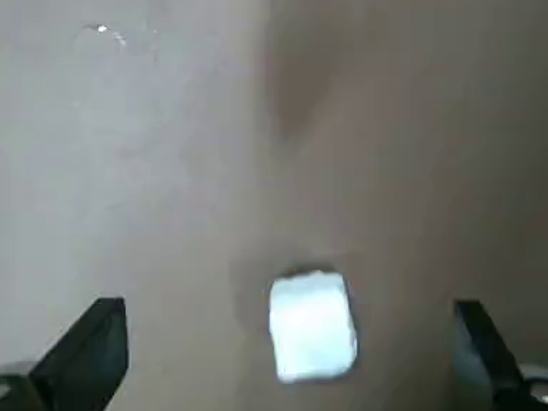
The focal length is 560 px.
How far from the camera would you say the tiny cube-shaped modeling clay sample seen at (313, 324) is? Tell me briefly.
=> I'd say 23.1 centimeters.
Would the jaws have to travel up or down in the wrist-cam image to be aimed directly at the tiny cube-shaped modeling clay sample seen at (313, 324)? Tell me briefly.
=> Move the hand down.
Relative to the gripper, how far over to the left or right is the tiny cube-shaped modeling clay sample seen at (313, 324)? Reply in plain English.
=> 0.3 centimeters to the right to line up with the tiny cube-shaped modeling clay sample seen at (313, 324).
